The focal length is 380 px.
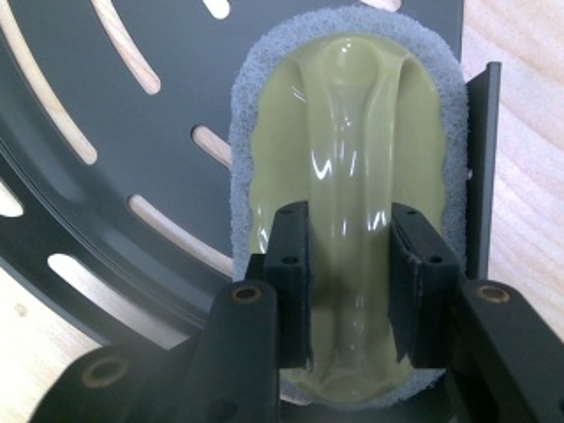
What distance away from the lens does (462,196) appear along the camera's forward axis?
11.3 cm

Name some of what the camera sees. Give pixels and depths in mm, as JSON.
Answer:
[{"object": "oval scrubber", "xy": [353, 150], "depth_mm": 89}, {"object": "dark grey slotted corner shelf", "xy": [71, 140], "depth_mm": 167}]

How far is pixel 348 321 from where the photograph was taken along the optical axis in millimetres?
91

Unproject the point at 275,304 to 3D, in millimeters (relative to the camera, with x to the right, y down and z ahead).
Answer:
(-1, 17, 70)

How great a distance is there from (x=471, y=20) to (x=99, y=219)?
16.8 cm

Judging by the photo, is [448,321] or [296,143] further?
[296,143]

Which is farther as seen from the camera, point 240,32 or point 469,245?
point 240,32

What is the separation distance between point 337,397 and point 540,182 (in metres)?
0.11

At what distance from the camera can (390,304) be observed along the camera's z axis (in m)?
0.09

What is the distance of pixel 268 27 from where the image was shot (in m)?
0.15

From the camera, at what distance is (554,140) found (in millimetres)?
138

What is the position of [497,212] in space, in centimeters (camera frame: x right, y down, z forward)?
(8.5, 0.0, 14.5)

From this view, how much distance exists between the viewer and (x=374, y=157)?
0.09m

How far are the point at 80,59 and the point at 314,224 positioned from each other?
13.1 cm

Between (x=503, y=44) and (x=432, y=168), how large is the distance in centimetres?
6.9

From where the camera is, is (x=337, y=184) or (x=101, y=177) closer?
(x=337, y=184)

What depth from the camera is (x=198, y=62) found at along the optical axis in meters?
0.15

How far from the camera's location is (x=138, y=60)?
158 millimetres
